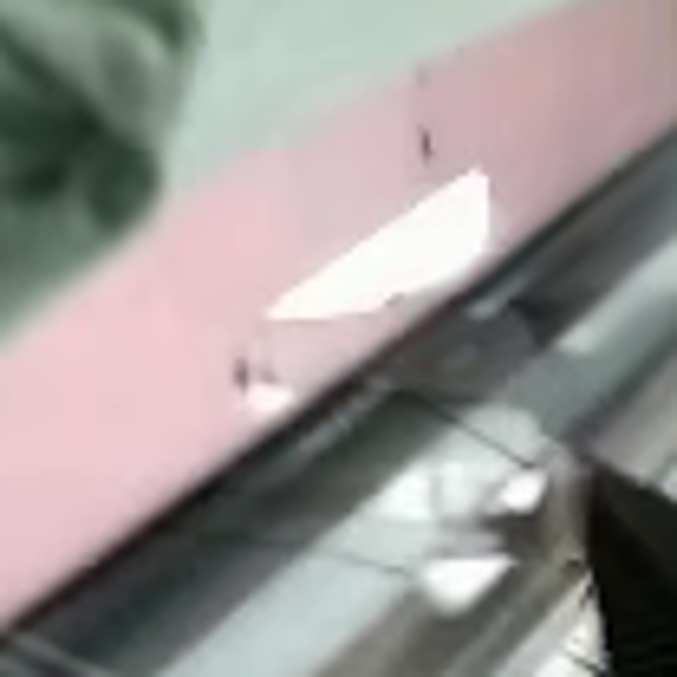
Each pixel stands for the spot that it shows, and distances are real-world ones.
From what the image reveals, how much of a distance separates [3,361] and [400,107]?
0.534 feet

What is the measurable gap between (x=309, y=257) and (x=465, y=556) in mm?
131

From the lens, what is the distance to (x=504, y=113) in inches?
20.43

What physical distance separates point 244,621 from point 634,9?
0.283m

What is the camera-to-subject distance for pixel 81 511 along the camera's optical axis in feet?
1.284

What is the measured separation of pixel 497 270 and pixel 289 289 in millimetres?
123

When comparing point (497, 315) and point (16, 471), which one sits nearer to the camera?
point (16, 471)

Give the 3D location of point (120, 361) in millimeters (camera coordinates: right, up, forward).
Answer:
(-54, -6, 389)

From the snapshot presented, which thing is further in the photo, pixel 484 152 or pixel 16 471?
pixel 484 152

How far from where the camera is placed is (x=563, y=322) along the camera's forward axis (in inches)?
21.94

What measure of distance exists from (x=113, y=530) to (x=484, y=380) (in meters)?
0.162

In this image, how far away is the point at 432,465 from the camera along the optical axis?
1.635 feet

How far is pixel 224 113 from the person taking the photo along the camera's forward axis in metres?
0.374

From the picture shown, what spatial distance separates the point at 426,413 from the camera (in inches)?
19.64

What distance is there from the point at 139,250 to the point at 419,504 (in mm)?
151

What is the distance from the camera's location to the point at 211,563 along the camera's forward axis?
428 mm

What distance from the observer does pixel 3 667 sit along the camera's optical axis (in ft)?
1.242

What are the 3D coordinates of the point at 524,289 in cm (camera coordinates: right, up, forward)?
(6.5, 1.7, 55.1)

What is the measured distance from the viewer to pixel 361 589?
476 mm

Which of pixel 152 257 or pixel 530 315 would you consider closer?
pixel 152 257

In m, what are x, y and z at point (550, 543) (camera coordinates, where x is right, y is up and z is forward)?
(0.076, -0.074, 0.572)
